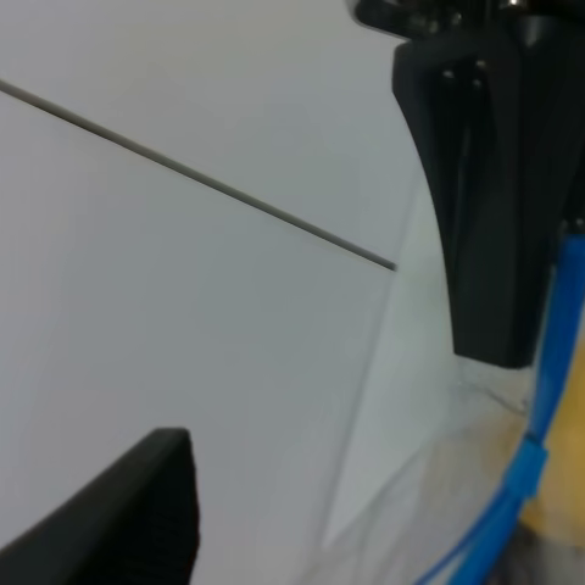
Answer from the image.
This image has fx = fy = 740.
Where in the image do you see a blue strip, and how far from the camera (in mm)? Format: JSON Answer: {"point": [557, 330], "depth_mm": 165}
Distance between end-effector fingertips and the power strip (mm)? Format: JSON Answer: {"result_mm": null}
